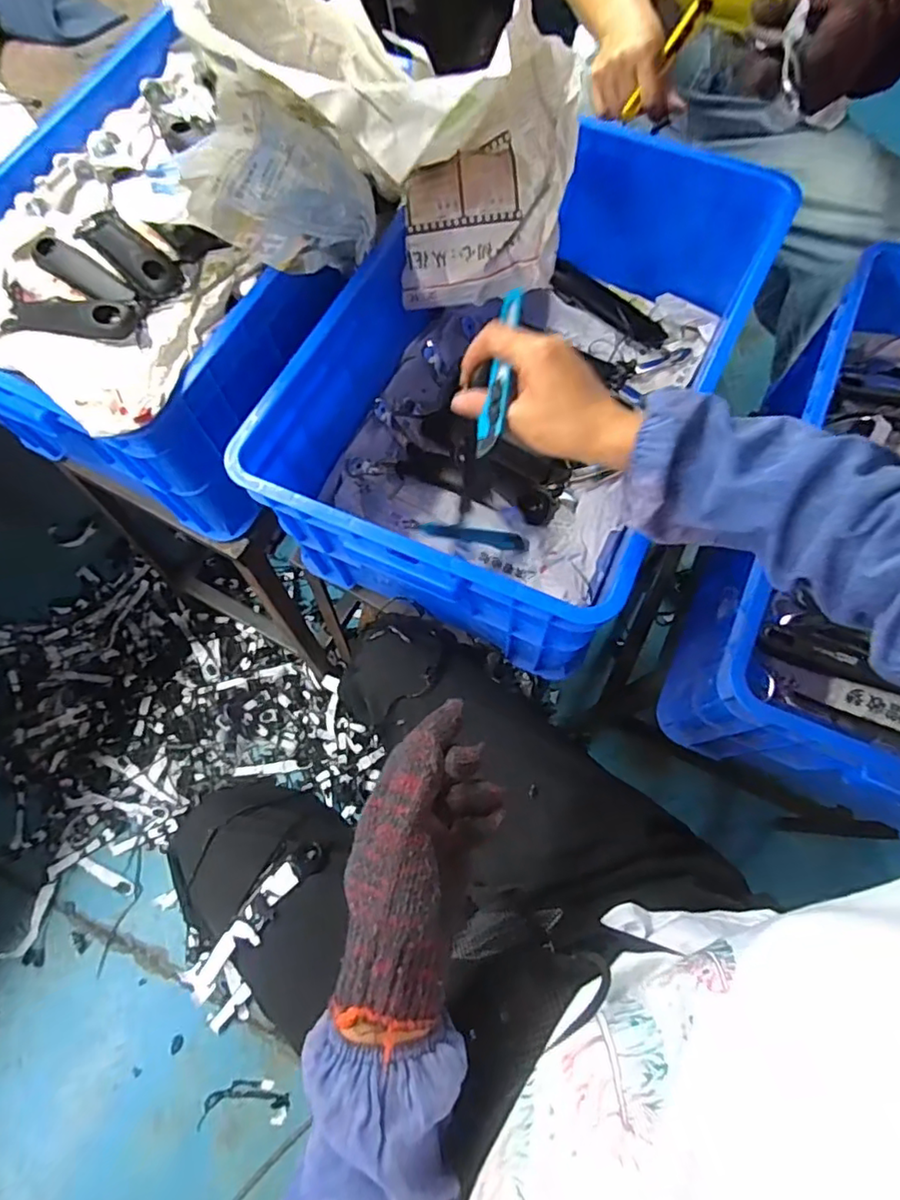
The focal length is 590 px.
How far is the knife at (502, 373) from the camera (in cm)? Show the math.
Edge pixels: (520, 289), (484, 456)
True span across the view ≈ 12.0 cm
Span in pixels = sqrt((520 - 484)^2 + (456 - 289)^2) = 171 px
Depth = focal length * true span / span in pixels = 590 * 12.0 / 171 = 41.4 cm
